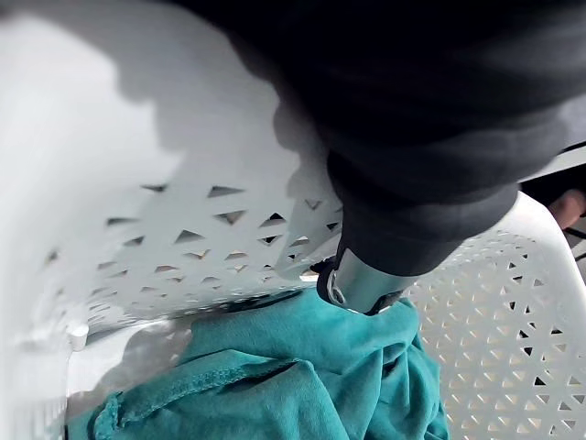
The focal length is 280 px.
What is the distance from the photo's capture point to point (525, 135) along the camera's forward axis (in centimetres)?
4.9

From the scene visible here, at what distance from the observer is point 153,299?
5.04 inches

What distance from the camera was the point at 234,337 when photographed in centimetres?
14.6

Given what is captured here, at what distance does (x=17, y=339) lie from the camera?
0.225 ft

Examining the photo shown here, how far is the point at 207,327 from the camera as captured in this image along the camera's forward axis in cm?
15.3

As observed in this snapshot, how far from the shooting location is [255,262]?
0.347ft

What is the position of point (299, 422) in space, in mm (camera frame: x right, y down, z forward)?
(0, 86, 125)

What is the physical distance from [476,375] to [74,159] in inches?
9.41

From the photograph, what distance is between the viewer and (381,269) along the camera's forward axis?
0.079 metres

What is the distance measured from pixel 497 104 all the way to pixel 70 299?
0.418ft

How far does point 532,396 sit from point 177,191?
8.91 inches

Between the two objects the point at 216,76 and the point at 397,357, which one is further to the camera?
the point at 397,357

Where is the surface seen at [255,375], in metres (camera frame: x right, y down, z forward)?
(-0.023, 0.072, 0.137)

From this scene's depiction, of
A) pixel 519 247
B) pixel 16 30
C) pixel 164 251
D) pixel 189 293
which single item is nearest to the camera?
pixel 16 30

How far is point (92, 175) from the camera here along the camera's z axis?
0.181ft

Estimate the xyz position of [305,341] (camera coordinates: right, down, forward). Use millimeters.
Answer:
(3, 59, 145)

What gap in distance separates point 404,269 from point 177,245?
0.067 metres

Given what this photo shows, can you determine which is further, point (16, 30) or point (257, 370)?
point (257, 370)

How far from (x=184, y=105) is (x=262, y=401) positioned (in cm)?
12.5

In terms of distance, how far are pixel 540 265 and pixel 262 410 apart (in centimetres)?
17.6

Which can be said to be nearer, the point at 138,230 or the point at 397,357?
the point at 138,230

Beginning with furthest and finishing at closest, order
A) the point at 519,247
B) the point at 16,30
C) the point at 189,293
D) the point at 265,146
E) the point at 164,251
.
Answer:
1. the point at 519,247
2. the point at 189,293
3. the point at 164,251
4. the point at 265,146
5. the point at 16,30

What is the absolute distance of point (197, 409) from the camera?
130mm
